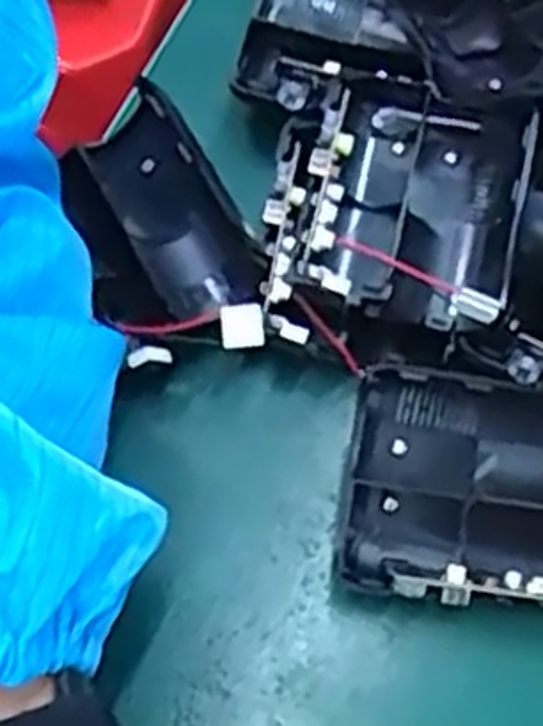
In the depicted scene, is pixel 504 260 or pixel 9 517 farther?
pixel 504 260

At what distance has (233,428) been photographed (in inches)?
15.29

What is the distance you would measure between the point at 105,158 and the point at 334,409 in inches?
4.63

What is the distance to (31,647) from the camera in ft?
0.875

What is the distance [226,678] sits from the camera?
1.165 ft

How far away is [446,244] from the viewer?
0.381 meters

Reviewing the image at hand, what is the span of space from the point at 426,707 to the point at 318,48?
0.744 feet

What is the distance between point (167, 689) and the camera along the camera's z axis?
1.165 feet

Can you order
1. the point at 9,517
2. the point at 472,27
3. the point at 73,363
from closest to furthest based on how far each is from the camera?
the point at 9,517, the point at 73,363, the point at 472,27

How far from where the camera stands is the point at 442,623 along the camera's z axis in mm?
368

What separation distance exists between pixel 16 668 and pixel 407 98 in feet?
0.756

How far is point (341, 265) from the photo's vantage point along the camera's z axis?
1.153 ft

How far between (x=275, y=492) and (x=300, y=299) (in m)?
0.064

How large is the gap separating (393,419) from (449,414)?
0.019m

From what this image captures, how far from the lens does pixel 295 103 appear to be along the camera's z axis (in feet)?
1.332

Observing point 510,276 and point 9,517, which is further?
point 510,276

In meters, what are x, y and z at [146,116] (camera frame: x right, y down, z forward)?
(-0.042, -0.084, 0.397)

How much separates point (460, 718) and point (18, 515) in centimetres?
16.2

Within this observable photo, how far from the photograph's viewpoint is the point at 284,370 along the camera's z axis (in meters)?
0.399

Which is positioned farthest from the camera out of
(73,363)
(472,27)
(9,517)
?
(472,27)

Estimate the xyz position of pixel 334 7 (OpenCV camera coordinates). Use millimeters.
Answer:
(24, -136, 442)

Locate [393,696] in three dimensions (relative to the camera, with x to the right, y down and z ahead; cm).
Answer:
(3.8, 10.3, 35.4)

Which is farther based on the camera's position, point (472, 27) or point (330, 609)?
point (472, 27)
